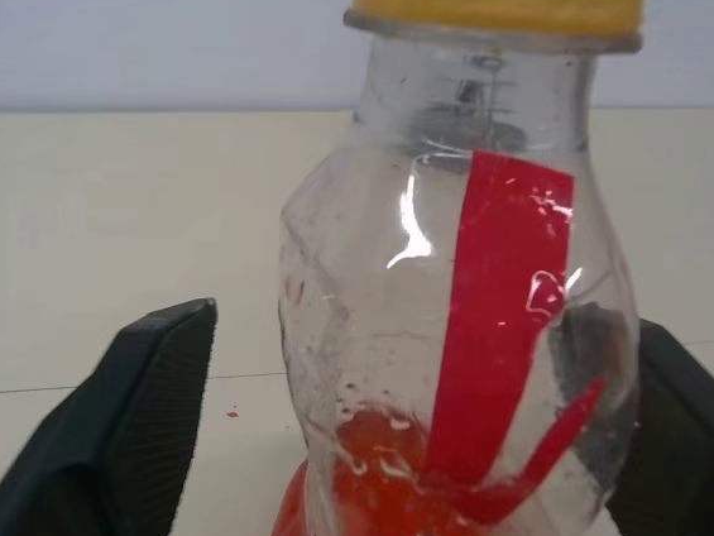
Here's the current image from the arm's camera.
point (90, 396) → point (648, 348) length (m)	0.08
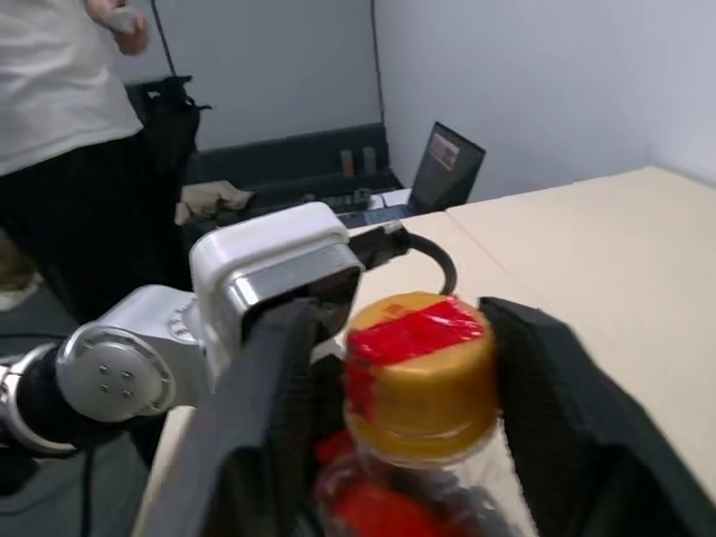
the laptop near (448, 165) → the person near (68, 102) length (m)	0.73
